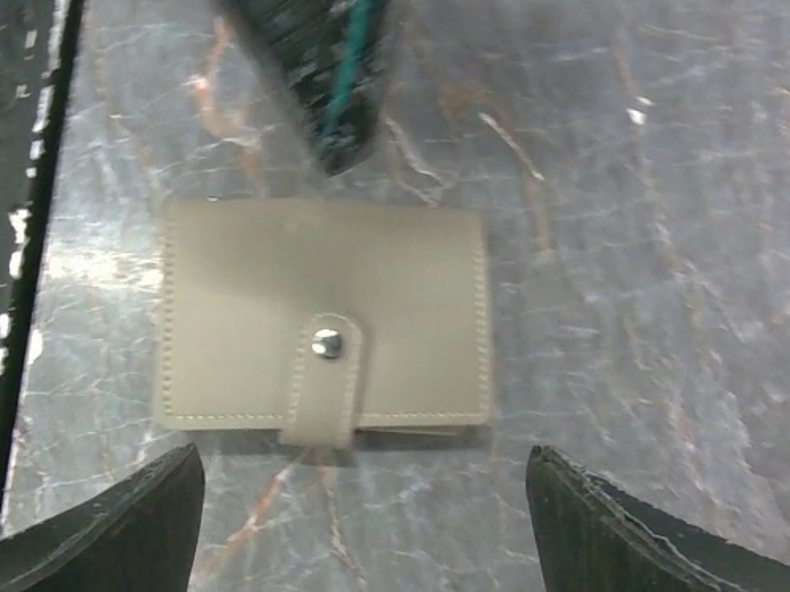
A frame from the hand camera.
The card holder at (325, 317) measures 11.2 centimeters across.
